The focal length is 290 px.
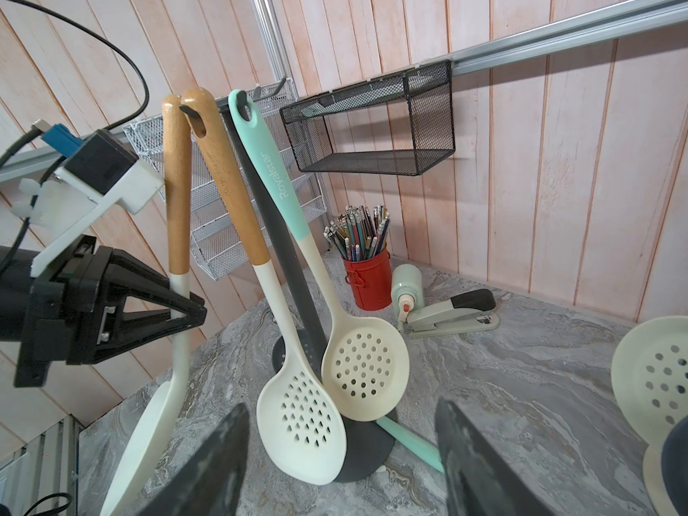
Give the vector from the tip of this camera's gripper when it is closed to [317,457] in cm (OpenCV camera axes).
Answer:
(-2.8, 13.9, 19.9)

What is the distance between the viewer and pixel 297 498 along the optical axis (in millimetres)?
367

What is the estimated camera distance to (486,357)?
1.472 ft

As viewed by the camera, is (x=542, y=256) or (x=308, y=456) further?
(x=542, y=256)

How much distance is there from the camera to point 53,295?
177 mm

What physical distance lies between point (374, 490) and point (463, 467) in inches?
13.63

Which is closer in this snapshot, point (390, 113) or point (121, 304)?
point (121, 304)

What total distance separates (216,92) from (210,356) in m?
0.56

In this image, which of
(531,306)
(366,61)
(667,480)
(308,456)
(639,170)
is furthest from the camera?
(366,61)

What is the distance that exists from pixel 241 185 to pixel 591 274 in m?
0.54

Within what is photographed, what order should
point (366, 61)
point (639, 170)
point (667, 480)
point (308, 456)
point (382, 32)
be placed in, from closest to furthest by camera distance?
point (667, 480)
point (308, 456)
point (639, 170)
point (382, 32)
point (366, 61)

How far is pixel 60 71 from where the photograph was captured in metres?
0.52

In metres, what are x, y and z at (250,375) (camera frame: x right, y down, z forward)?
(-0.182, 0.210, 0.560)

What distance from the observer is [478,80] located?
1.510 ft

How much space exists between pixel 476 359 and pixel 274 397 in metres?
0.31

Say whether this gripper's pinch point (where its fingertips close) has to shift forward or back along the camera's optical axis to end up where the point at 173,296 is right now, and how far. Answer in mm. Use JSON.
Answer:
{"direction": "forward", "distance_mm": 132}

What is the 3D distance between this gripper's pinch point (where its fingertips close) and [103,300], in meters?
0.19

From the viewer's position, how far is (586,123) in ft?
1.27

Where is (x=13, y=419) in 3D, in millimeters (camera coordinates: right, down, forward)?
(-632, 288, 557)

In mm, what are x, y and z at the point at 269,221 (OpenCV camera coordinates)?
(-69, -32, 269)

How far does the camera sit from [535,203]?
1.572 feet

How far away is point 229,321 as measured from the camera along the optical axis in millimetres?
794

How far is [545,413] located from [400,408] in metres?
0.18

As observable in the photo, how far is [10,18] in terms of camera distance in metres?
0.47

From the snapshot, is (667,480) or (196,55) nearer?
(667,480)

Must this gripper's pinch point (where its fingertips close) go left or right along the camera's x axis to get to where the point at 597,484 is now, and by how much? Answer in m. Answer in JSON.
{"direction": "right", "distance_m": 0.261}

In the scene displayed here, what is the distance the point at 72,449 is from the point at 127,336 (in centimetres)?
54.4
